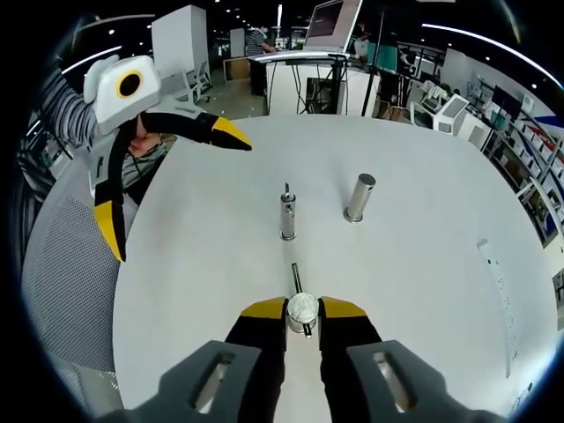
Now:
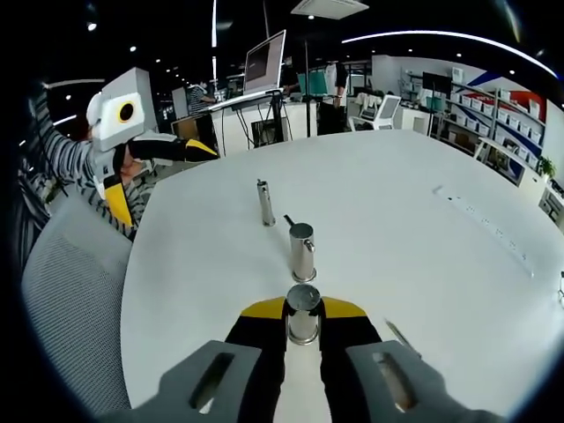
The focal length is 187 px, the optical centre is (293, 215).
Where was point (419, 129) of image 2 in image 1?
[476, 139]
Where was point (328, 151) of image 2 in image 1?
[381, 142]
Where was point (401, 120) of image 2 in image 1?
[461, 123]
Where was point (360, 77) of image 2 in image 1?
[431, 65]
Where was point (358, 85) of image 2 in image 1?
[426, 71]
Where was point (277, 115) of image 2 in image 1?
[336, 80]
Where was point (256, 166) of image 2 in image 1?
[298, 144]
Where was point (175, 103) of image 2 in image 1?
[232, 42]
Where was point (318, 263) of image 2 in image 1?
hidden
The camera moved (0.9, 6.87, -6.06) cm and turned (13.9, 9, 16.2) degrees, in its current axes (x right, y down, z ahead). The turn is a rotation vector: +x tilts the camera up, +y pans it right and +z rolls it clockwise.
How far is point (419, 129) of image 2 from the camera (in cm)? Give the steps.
In image 1: (476, 139)
Lens distortion: too large to triangulate
Depth by eye ≈ 282.5 cm
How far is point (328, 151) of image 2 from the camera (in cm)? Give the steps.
In image 1: (381, 142)
Lens distortion: too large to triangulate
Depth by eye ≈ 48.7 cm
